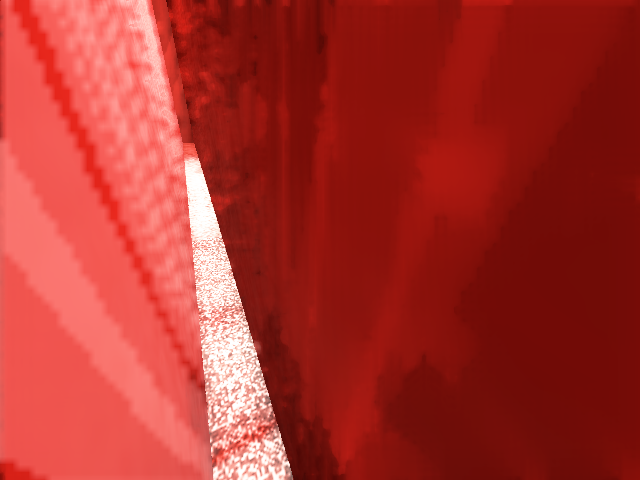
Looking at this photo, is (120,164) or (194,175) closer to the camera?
(120,164)

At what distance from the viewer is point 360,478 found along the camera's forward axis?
13.7 cm

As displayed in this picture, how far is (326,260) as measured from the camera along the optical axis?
0.124m

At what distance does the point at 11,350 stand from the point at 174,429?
0.740 feet

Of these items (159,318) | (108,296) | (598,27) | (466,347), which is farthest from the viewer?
(159,318)

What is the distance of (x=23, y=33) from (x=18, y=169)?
0.282ft

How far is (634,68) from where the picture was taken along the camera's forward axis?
0.100 feet

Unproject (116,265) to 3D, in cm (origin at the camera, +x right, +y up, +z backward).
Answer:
(-15.6, -2.0, -17.8)

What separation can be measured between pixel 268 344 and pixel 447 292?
0.363 m

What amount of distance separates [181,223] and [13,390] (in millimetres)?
729

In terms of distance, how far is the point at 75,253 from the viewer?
0.420 feet

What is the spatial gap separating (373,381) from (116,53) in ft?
1.624

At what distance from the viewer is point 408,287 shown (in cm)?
7.4

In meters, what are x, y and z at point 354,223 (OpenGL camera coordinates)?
(0.014, 0.007, -0.094)

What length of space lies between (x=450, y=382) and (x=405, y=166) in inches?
2.47

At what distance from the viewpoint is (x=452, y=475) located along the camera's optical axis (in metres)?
0.072

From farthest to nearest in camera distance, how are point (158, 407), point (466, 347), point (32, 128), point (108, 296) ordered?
point (158, 407), point (108, 296), point (32, 128), point (466, 347)

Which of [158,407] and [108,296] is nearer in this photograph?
[108,296]

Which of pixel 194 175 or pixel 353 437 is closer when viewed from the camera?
pixel 353 437

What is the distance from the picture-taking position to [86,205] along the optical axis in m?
0.151

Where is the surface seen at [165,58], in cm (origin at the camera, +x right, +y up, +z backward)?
(-154.6, 181.7, -232.9)

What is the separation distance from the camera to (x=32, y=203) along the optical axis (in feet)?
0.339

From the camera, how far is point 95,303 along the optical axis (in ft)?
0.452
